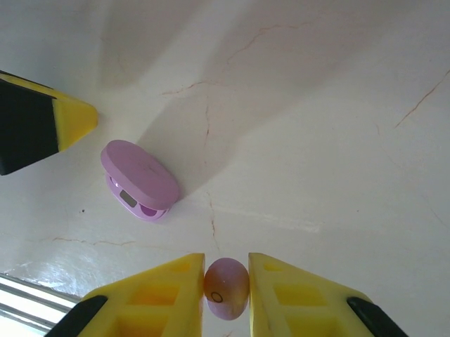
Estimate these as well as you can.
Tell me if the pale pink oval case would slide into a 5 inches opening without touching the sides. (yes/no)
yes
